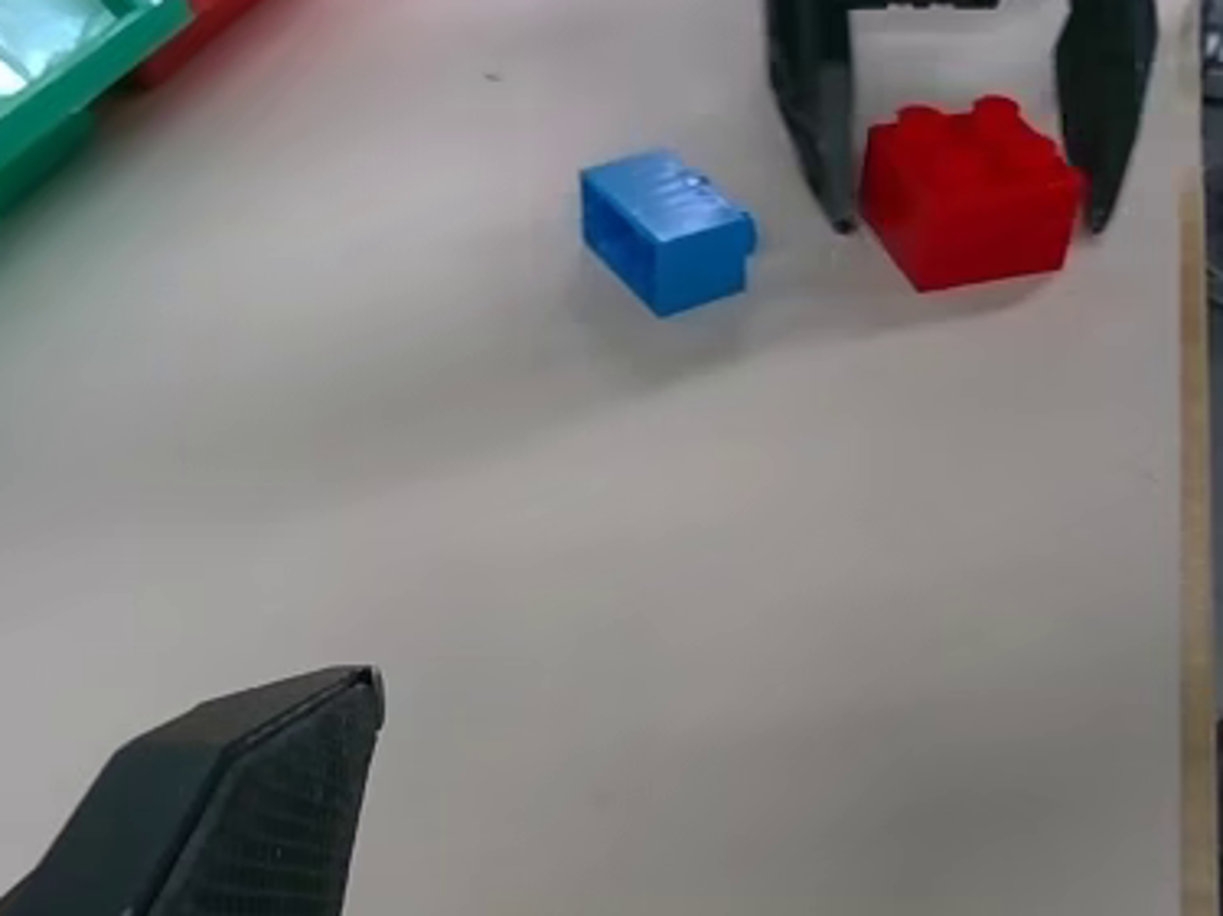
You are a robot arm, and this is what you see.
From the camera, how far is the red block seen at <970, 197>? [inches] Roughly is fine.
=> Approximately 9 inches.
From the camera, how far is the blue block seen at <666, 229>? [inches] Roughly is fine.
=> Approximately 9 inches.
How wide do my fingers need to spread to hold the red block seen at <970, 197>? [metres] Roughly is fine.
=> Approximately 0.04 metres.
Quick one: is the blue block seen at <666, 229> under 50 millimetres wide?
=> Yep.
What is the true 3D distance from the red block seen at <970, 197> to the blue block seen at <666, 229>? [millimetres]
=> Approximately 55 millimetres.
